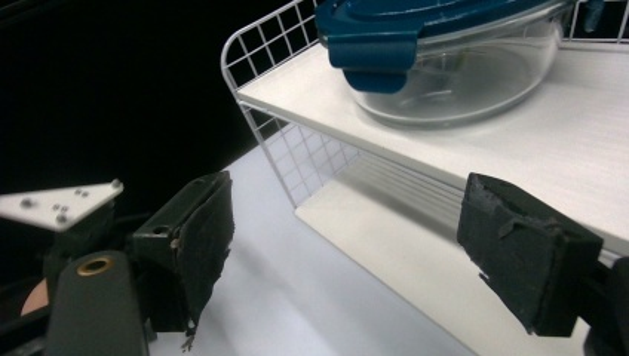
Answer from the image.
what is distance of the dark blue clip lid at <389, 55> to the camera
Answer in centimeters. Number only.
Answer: 15.2
